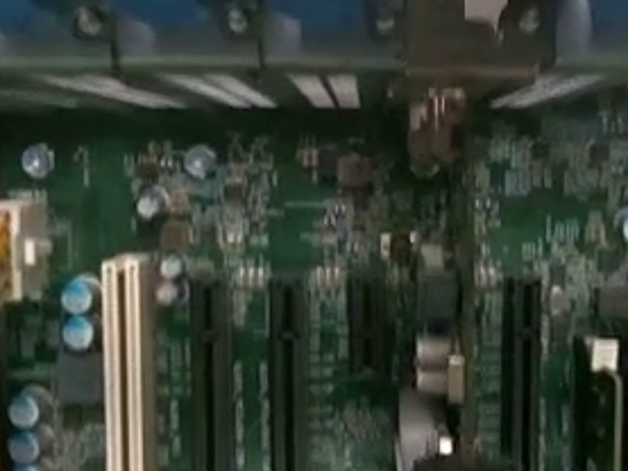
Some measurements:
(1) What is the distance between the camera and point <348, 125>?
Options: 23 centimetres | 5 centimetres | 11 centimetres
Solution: 23 centimetres
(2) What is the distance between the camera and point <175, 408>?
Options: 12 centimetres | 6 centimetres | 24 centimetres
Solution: 24 centimetres
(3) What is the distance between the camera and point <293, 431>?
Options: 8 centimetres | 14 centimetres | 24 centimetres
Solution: 24 centimetres
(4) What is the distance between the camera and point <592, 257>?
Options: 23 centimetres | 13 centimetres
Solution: 23 centimetres
